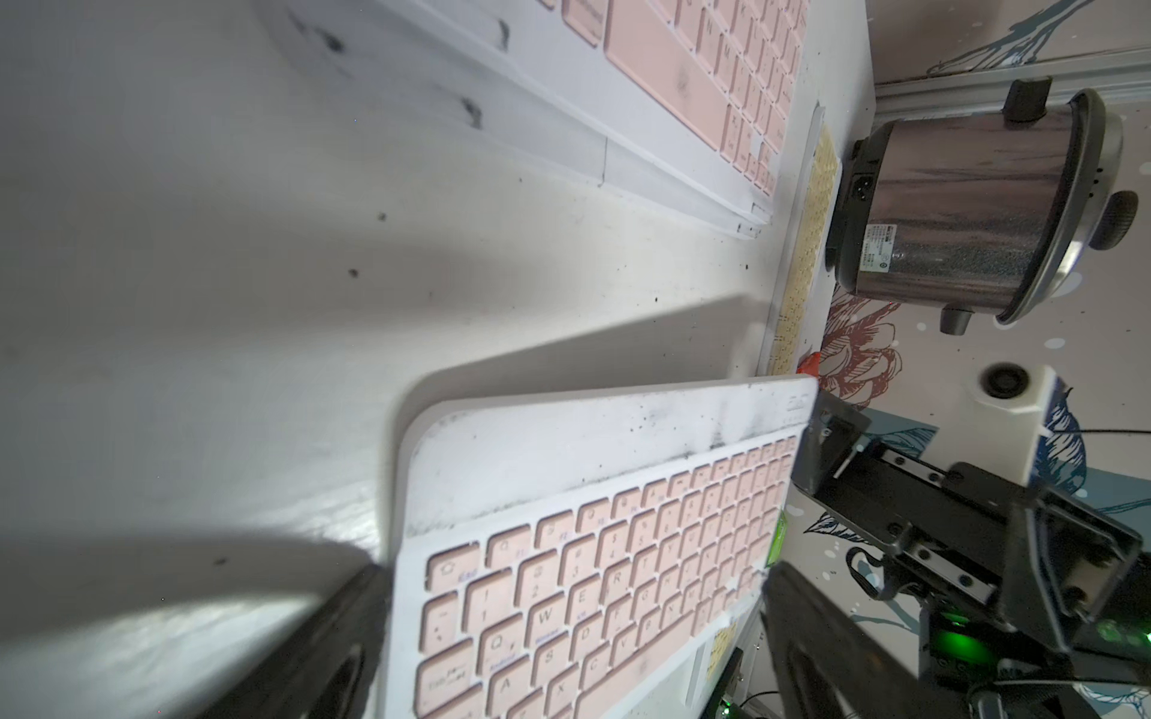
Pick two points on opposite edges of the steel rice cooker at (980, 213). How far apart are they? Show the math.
Real size ≈ 19.8 cm
Opposite edges: (948, 117), (1016, 320)
Apparent size = √((1016 - 948)² + (320 - 117)²) = 214 px
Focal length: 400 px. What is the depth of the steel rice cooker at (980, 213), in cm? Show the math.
Distance = focal length · real size / apparent size = 400 · 19.8 / 214 = 37.0 cm
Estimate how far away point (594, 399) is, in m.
0.116
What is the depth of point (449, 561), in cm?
9.6
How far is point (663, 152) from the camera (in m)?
0.133
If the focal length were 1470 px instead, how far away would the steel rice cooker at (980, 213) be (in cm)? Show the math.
Distance = focal length · real size / apparent size = 1470 · 19.8 / 214 = 136.0 cm
